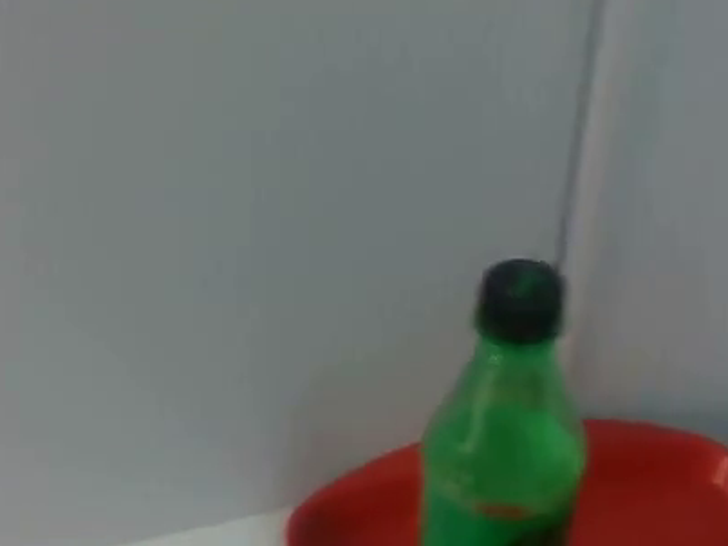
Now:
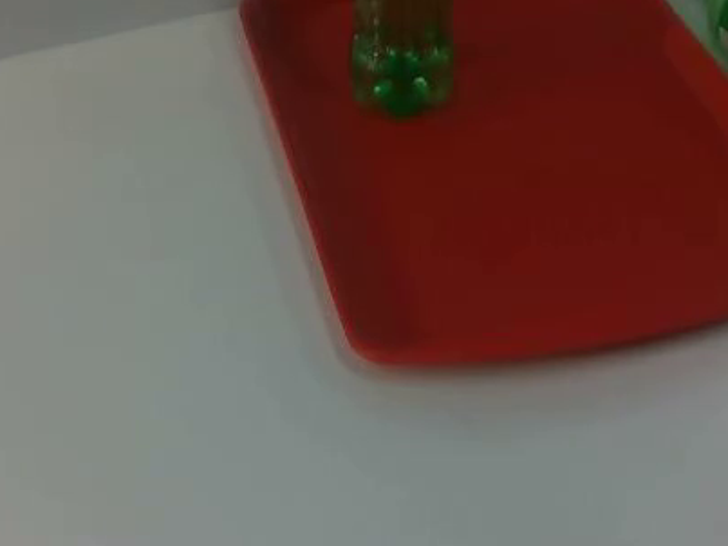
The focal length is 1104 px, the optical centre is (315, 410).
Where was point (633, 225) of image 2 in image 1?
out of view
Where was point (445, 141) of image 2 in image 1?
out of view
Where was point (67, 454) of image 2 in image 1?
out of view
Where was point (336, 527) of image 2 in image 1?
out of view
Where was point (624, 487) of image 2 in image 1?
out of view
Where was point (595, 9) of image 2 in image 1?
out of view
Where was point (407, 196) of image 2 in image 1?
out of view
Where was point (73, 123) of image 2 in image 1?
out of view
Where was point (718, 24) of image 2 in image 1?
out of view
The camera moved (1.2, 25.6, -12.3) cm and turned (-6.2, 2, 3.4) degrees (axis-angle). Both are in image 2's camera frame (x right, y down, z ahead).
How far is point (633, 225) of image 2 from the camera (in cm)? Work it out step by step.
In image 1: out of view, so can't triangulate
Estimated depth ~ 58.1 cm
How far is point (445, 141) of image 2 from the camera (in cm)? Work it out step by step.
In image 1: out of view, so can't triangulate
Estimated depth ~ 63.7 cm
